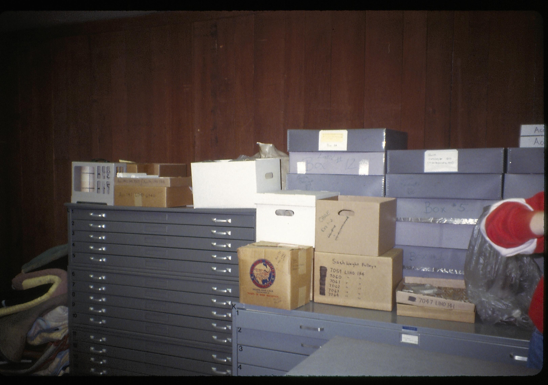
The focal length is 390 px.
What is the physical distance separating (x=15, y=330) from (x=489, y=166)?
2974mm

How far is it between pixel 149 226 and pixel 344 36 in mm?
1736

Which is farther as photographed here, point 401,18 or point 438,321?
point 401,18

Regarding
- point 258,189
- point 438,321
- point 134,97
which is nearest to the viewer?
point 438,321

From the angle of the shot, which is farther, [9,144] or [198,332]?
[9,144]

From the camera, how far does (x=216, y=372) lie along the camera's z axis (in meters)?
2.28

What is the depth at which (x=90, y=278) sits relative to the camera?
8.32 ft

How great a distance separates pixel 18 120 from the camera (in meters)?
3.66

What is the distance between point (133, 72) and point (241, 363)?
2.42 metres

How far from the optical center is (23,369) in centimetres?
258

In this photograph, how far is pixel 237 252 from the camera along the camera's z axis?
218 cm

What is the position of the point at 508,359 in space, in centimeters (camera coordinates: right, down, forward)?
(90, 64, 150)

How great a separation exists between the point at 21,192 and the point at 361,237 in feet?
11.1

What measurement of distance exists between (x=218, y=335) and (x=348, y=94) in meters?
1.71

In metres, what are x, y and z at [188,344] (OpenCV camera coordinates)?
(-0.51, 0.91, 2.34)

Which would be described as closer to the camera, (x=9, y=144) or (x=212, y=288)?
(x=212, y=288)

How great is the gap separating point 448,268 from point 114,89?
2845 mm

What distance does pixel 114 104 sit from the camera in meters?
3.27

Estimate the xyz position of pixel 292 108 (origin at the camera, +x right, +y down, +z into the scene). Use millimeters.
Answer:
(126, -586, 2715)

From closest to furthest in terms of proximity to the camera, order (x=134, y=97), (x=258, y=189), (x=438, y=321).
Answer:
(x=438, y=321)
(x=258, y=189)
(x=134, y=97)

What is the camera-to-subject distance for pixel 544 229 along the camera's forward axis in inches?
42.1

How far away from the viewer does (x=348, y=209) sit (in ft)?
5.89

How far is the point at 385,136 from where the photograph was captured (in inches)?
79.4
